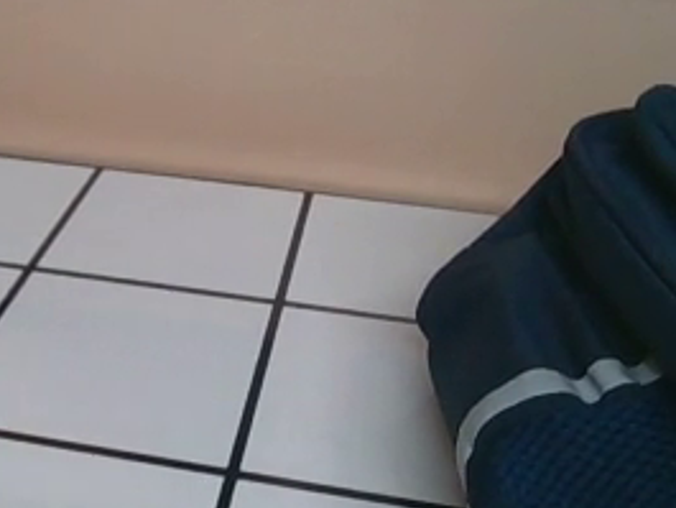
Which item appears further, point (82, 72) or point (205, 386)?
point (82, 72)

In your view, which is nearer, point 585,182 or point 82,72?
point 585,182

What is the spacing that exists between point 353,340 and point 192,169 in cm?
17.9

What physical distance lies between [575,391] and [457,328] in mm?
64

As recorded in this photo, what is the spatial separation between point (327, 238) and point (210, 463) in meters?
0.156

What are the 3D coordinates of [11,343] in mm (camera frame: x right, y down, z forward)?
(-115, 31, 342)

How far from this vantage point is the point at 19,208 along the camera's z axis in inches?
17.04

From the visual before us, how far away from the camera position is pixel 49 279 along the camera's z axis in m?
0.383

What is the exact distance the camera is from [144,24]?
1.575 ft

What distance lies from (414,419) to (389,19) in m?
0.212

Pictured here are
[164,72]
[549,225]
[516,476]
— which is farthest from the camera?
[164,72]

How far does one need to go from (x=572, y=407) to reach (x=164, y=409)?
0.133m

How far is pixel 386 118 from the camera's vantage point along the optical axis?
1.614ft

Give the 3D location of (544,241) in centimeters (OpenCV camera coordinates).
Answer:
(5.8, -0.3, 30.7)

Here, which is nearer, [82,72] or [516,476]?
[516,476]

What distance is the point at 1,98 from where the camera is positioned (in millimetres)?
501

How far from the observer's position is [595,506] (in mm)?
222

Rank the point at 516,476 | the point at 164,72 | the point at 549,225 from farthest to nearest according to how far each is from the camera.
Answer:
the point at 164,72, the point at 549,225, the point at 516,476

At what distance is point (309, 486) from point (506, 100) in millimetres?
246

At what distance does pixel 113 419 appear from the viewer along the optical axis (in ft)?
1.020

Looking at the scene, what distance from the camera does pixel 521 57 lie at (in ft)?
1.555

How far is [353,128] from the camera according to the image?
495 mm

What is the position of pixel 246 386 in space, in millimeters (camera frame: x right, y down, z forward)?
(-31, 44, 335)
